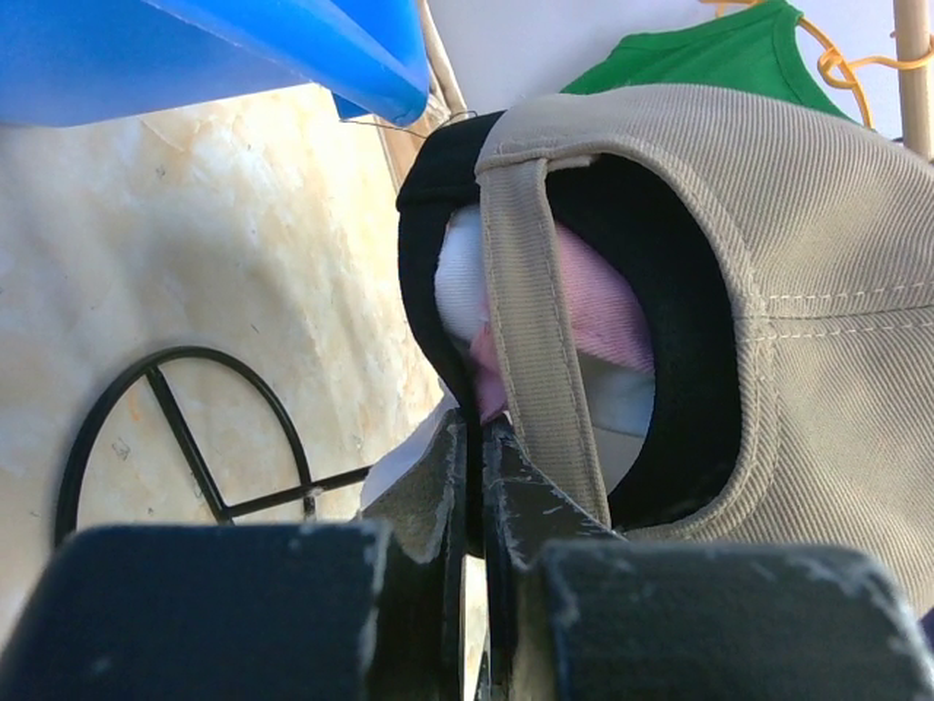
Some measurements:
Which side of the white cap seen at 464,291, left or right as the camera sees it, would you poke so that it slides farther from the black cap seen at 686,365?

Right.

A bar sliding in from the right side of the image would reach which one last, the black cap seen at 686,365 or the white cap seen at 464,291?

The white cap.

